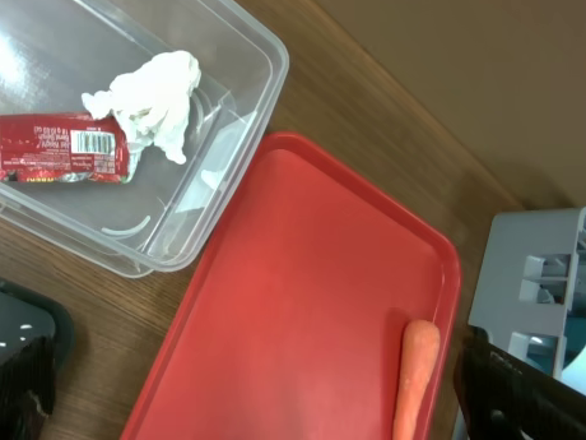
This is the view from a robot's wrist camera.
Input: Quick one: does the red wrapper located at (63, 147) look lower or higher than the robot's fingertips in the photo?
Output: In the photo, the red wrapper located at (63, 147) appears higher than the robot's fingertips.
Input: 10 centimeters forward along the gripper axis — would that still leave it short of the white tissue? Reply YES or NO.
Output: YES.
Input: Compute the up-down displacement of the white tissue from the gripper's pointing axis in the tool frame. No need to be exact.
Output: 1 centimeter up.
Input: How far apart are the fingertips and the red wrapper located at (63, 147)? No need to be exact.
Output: 25 centimeters.
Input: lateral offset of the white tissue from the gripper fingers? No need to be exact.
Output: 8 centimeters left.
